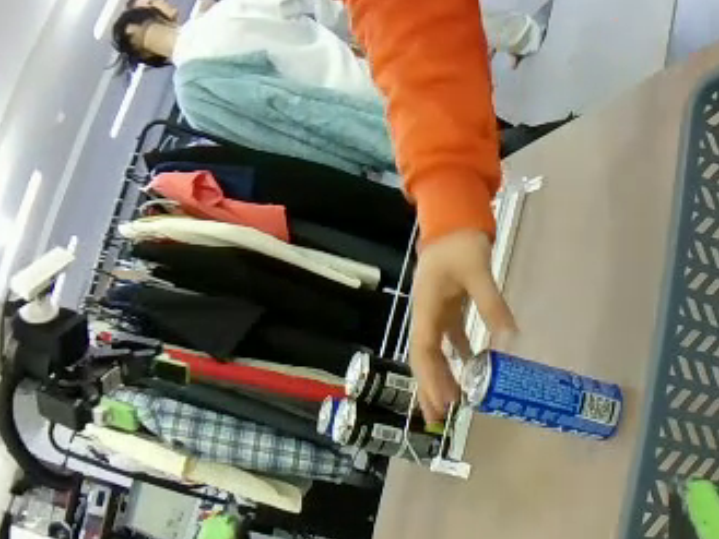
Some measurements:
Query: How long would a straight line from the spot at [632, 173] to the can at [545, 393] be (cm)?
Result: 27.9 centimetres.
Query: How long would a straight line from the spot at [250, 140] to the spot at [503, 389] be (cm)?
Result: 129.0 centimetres.
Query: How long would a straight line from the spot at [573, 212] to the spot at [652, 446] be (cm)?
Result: 53.5 centimetres.
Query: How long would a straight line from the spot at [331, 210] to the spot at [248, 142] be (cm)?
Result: 26.0 centimetres.
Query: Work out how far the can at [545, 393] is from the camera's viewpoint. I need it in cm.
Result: 64.1 centimetres.
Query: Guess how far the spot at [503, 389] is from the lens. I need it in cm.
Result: 63.2 centimetres.
